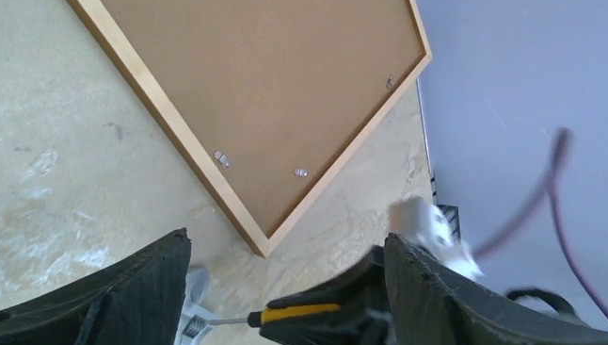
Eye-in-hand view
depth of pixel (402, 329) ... 0.119 meters.
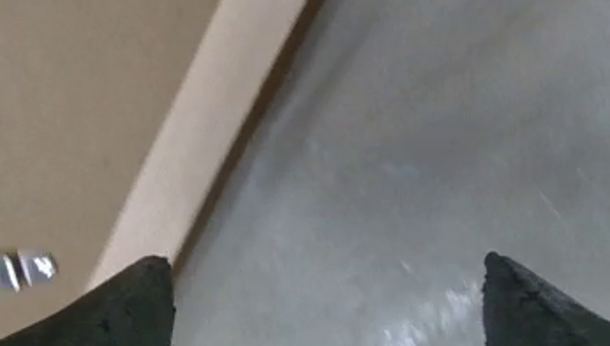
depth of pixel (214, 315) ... 0.195 meters.
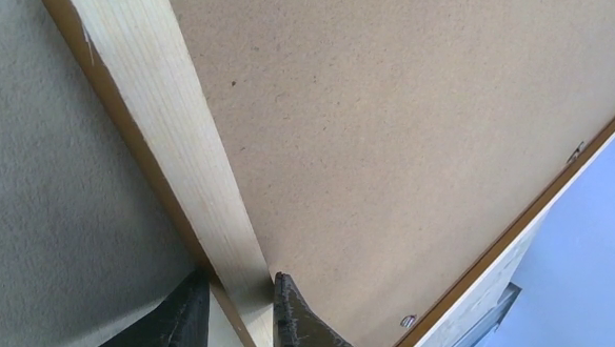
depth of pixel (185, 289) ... 0.115 meters.
